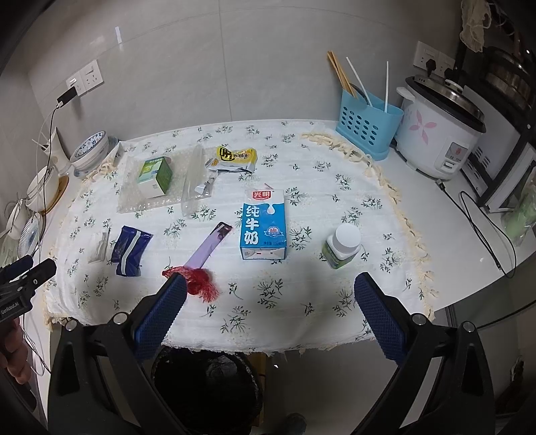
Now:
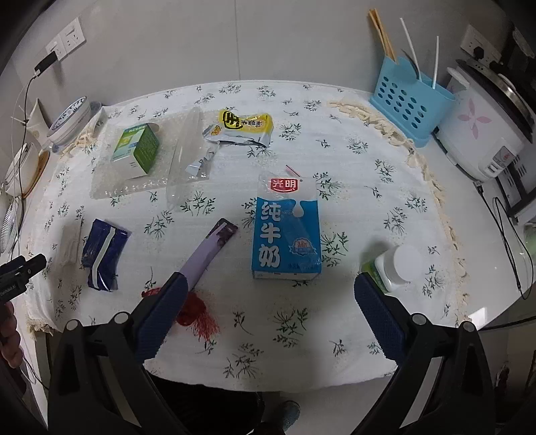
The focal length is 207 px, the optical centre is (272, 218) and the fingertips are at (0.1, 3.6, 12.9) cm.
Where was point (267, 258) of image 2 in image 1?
[250, 239]
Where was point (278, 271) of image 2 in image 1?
[257, 247]
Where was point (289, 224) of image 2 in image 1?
[265, 218]
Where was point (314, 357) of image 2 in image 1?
[289, 316]
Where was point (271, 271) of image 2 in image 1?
[253, 247]
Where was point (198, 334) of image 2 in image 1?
[203, 301]
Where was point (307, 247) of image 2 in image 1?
[276, 231]
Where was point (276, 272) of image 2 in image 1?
[257, 250]
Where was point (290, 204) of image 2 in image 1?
[266, 206]
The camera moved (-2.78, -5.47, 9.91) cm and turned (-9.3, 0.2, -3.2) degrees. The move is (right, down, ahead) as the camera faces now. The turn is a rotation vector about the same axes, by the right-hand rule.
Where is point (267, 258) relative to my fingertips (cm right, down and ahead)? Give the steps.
Same point in image 1: (250, 239)
Lens distortion: small
Corrected for the turn = (250, 239) rotated by (9.3, -0.2, 3.2) degrees = (249, 204)
Parallax in y = 204 − 258 = -54 px
Pixels from centre = 204 − 218 = -14 px
Depth = (focal length × move down − pixels from centre × move ahead) ÷ parallax = (207 × (-5.47) − (-14) × 9.91) ÷ (-54) = (-1132.29 − (-138.74)) ÷ (-54) = -993.55 ÷ (-54) = 18.4 cm
Right of the camera ≈ -0.5 cm
Down from the camera ≈ 3.7 cm
From the fingertips = (right, down, depth) − fingertips = (-0.5, 3.7, 18.4) − (0.1, 3.6, 12.9) = (-0.6, 0.1, 5.5) cm
Between the fingers? no
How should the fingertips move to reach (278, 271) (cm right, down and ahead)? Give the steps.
Same point in image 1: (257, 247)
Lens distortion: small
Corrected for the turn = (257, 247) rotated by (9.3, -0.2, 3.2) degrees = (256, 212)
Parallax in y = 212 − 271 = -59 px
Pixels from centre = 212 − 218 = -6 px
Depth = (focal length × move down − pixels from centre × move ahead) ÷ parallax = (207 × (-5.47) − (-6) × 9.91) ÷ (-59) = (-1132.29 − (-59.46)) ÷ (-59) = -1072.83 ÷ (-59) = 18.2 cm
Right of the camera = (x − centre x) × depth ÷ focal length = (278 − 272) × 18.2 ÷ 207 = 0.5 cm
Down from the camera = (y − centre y) × depth ÷ focal length = (271 − 218) × 18.2 ÷ 207 = 4.7 cm
From the fingertips = (right, down, depth) − fingertips = (0.5, 4.7, 18.2) − (0.1, 3.6, 12.9) = (0.4, 1.1, 5.3) cm
Between the fingers? no
